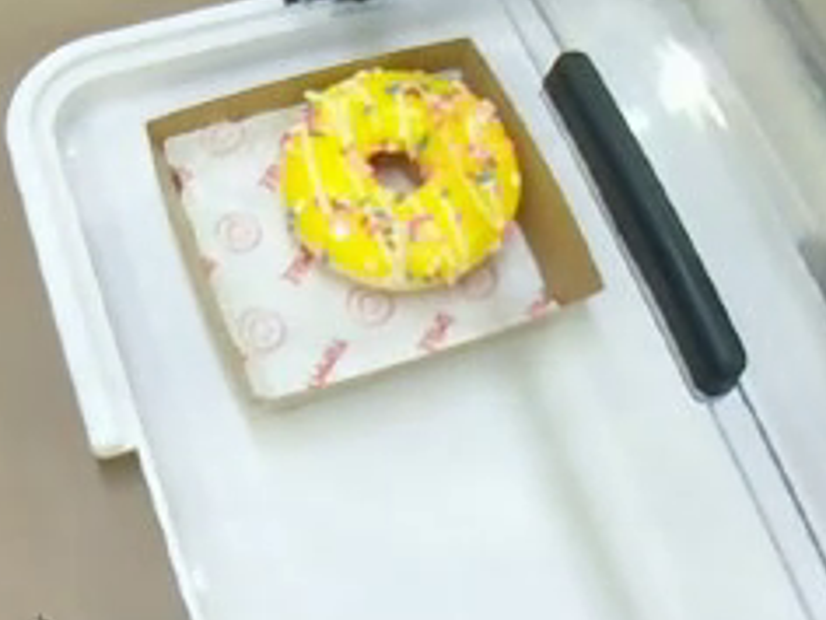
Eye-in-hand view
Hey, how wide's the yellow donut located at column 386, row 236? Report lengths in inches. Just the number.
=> 3.7
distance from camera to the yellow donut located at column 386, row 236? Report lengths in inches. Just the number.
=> 18.9
